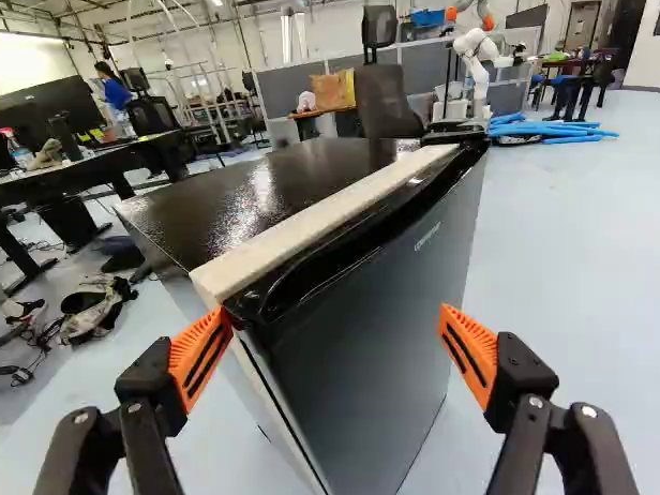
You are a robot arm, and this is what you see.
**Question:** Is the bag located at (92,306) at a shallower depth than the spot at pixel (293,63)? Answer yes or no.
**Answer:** Yes.

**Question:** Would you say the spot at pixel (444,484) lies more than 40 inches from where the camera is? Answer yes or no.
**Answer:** No.

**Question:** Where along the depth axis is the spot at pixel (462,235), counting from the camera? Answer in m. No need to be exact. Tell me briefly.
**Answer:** Measured from the camera, the spot at pixel (462,235) is 0.44 metres away.

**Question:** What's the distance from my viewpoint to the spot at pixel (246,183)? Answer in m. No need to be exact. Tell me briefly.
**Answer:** The z-distance from the camera to the spot at pixel (246,183) is 0.39 metres.

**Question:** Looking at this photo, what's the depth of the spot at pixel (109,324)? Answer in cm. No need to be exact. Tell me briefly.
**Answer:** Seen from the camera, the spot at pixel (109,324) lies at a depth of 139 centimetres.

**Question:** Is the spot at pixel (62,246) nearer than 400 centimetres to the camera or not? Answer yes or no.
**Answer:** Yes.

